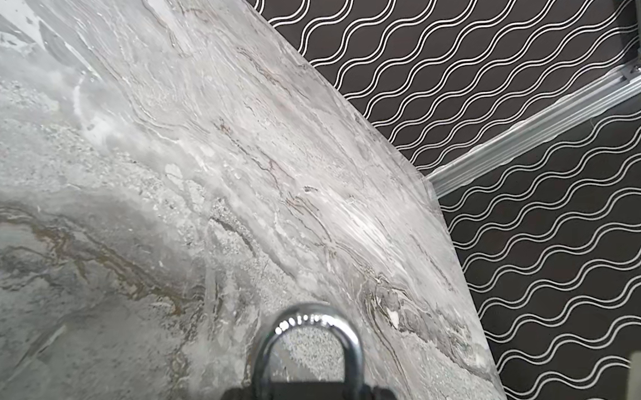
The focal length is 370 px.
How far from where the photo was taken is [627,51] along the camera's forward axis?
24.07 inches

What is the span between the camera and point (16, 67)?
17.6 centimetres

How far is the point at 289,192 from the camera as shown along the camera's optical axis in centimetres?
32.1

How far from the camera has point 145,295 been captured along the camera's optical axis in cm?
17.9

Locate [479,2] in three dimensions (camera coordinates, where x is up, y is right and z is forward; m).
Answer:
(0.254, 0.218, 0.517)

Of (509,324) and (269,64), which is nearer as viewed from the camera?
(269,64)

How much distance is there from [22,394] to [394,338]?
291 mm

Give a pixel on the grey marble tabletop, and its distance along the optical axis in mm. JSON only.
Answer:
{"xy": [19, 176], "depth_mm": 156}

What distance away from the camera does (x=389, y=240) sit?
1.473 feet

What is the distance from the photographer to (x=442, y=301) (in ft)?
1.659

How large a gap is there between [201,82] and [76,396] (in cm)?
21.5

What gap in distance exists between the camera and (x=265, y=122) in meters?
0.340

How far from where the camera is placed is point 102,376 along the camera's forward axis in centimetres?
15.0

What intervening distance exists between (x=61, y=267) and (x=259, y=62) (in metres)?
0.281

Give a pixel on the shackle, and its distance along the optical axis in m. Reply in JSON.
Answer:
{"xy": [309, 319], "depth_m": 0.085}

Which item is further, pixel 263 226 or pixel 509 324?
pixel 509 324

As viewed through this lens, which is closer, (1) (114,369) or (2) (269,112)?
(1) (114,369)

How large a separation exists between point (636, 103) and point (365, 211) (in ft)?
1.757

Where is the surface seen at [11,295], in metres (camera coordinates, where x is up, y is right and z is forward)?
(-0.033, -0.116, 0.137)
